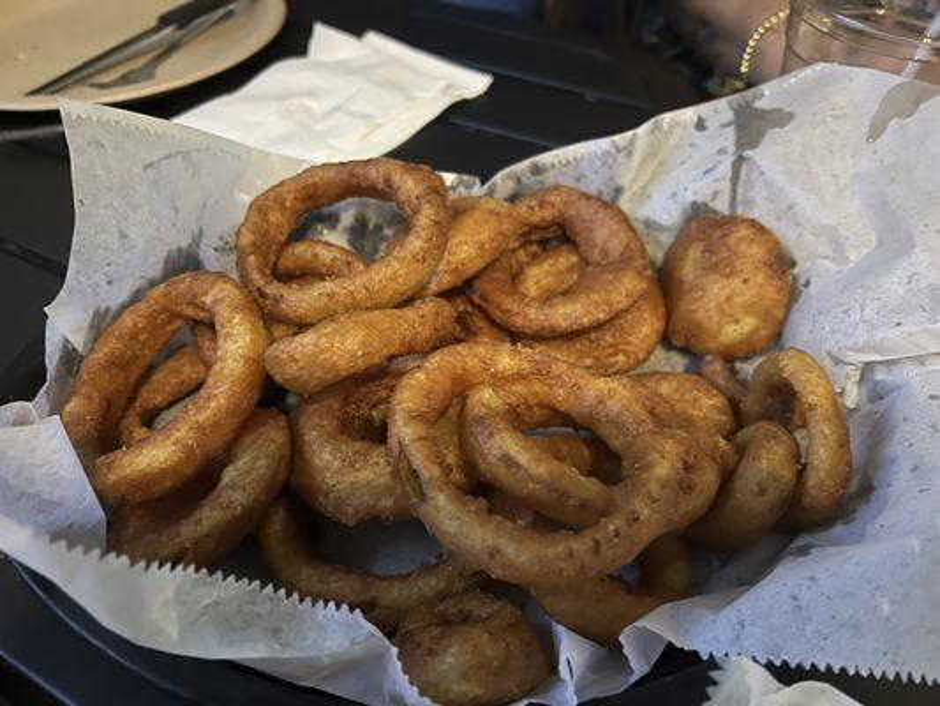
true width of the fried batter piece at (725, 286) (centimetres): 4.2
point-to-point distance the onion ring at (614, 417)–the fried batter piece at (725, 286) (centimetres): 7.9
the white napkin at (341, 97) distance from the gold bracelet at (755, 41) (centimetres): 17.2
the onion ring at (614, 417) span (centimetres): 8.9
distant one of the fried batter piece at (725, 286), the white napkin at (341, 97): white napkin
